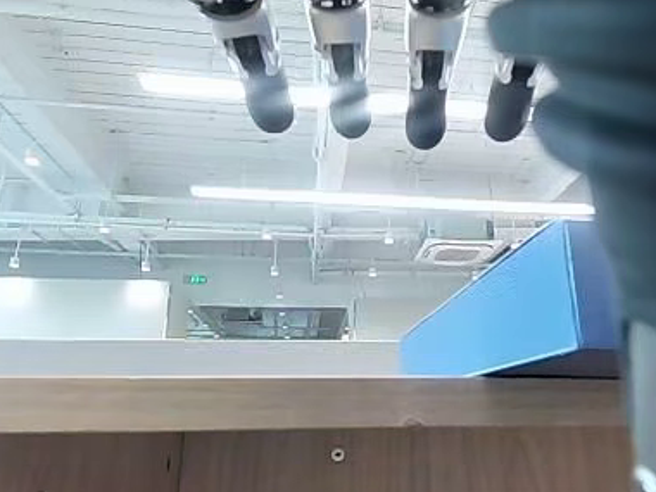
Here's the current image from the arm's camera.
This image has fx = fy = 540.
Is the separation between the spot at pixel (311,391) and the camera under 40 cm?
yes
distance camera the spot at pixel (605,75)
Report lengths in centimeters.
5.4 cm or so.
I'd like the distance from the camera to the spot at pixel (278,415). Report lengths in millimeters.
Estimated at 193 mm.
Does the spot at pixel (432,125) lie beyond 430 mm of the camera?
no
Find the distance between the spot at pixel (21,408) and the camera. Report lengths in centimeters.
The spot at pixel (21,408) sits about 19.2 cm away.
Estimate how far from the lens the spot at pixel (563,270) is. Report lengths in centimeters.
I'd say 18.9 cm.
